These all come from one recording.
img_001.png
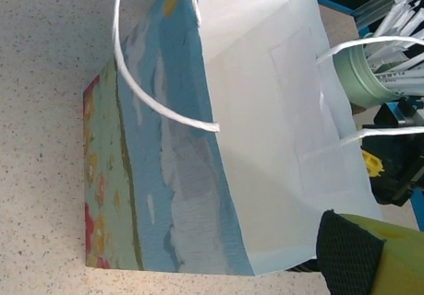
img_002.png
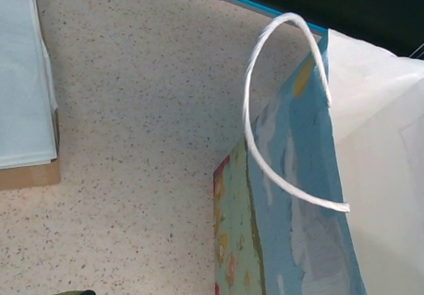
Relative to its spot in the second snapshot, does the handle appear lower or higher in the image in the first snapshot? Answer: higher
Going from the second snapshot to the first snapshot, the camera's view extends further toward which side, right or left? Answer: right
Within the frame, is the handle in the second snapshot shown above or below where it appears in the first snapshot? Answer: below
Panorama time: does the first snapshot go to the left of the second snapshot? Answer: no
